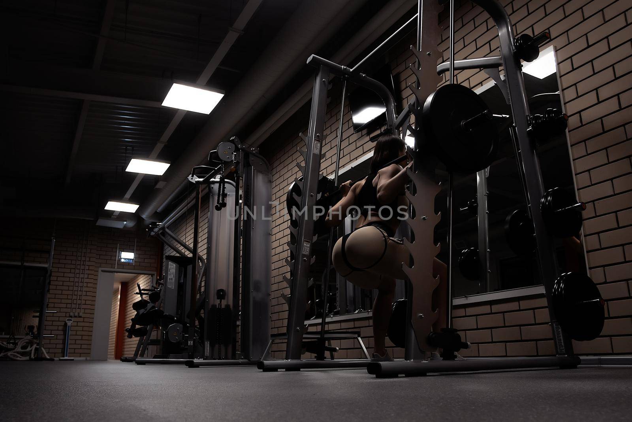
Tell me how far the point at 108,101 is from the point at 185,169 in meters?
1.89

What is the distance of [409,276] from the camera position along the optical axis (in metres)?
2.00

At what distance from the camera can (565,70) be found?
3.20 m

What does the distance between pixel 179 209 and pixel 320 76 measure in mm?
8114

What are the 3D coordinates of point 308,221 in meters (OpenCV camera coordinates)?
(-0.05, 0.07, 2.87)

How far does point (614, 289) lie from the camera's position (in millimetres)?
2684

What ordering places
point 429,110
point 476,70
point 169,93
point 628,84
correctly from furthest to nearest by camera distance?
point 169,93, point 476,70, point 628,84, point 429,110

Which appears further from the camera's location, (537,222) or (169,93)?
(169,93)

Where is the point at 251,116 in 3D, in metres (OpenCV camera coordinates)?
(-0.95, -1.39, 6.78)

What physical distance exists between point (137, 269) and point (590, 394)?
12.6 m

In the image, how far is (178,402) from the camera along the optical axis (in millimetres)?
1105

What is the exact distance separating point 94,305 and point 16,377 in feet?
33.2

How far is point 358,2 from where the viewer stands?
477cm

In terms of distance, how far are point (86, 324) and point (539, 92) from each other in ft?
37.5

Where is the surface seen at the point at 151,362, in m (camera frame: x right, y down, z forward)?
(-1.99, 1.82, 5.59)

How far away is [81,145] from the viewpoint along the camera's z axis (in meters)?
8.26

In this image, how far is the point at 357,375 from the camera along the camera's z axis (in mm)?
2051

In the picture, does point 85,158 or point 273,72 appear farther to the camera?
point 85,158

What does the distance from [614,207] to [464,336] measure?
4.96ft

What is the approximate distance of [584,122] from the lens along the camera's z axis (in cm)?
302

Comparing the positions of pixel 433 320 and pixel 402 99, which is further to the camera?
pixel 402 99

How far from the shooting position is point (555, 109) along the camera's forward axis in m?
2.35

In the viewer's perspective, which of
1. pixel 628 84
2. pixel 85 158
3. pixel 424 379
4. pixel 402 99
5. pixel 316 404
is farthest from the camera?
pixel 85 158
